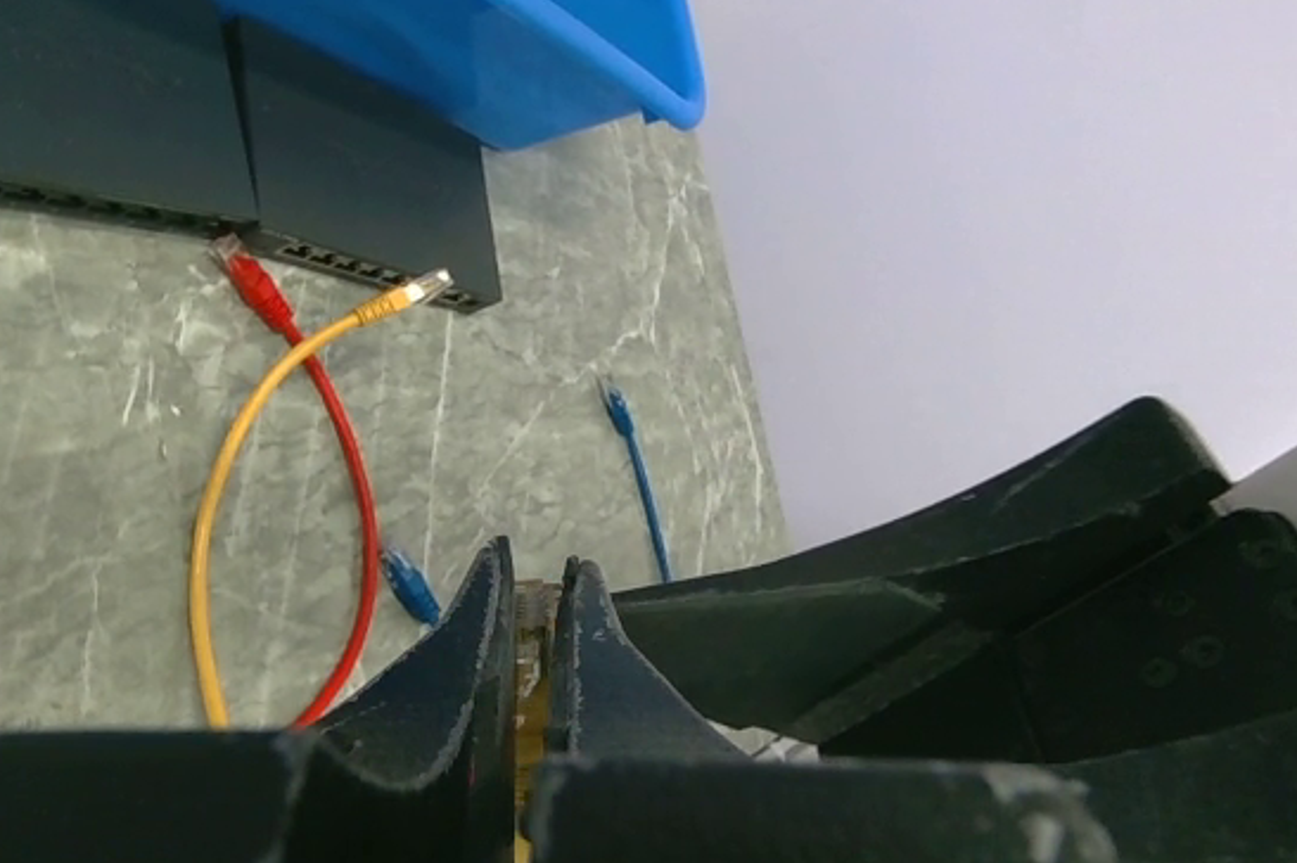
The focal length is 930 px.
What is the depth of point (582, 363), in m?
0.612
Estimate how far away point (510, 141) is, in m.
0.557
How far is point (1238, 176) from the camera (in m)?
0.670
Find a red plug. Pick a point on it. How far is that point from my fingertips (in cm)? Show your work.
Where the fingertips would meet: at (550, 576), depth ≈ 14.9 cm
Red plug: at (254, 283), depth ≈ 39.2 cm
Forward = object depth - fingertip depth = 39.2 - 14.9 = 24.3 cm
Right of the fingertips ≈ -13.5 cm
Down from the fingertips ≈ -9.5 cm
Total distance = √(forward² + right² + down²) = √(24.3² + (-13.5)² + (-9.5)²) = 29.4 cm
